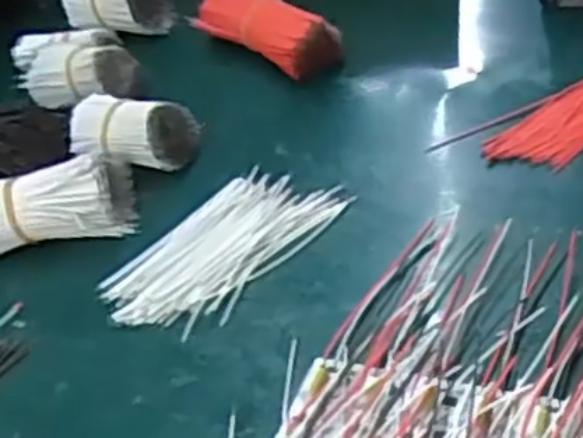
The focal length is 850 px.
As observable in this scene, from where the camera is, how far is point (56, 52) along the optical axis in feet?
1.72

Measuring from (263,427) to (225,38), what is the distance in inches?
10.39

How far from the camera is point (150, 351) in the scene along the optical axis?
1.286 feet

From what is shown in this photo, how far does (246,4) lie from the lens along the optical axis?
0.52 metres

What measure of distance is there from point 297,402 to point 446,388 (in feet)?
0.19

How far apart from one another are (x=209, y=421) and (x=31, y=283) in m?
0.12

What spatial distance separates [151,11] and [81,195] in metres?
0.18

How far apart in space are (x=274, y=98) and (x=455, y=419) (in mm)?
232

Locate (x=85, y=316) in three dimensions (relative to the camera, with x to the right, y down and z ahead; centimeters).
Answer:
(-8.2, 4.1, 41.7)

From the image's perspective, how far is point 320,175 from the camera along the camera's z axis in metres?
0.44

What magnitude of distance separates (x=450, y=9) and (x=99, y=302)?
1.056 ft

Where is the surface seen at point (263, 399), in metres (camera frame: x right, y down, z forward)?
(-0.008, 0.071, 0.363)

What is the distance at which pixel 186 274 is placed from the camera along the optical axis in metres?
0.41

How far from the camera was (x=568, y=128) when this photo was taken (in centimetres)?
42.3

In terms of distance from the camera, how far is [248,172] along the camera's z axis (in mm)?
461

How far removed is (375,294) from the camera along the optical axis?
0.38 m

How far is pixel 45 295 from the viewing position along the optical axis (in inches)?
16.95

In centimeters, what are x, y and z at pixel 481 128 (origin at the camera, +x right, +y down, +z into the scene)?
(10.0, -4.8, 44.4)
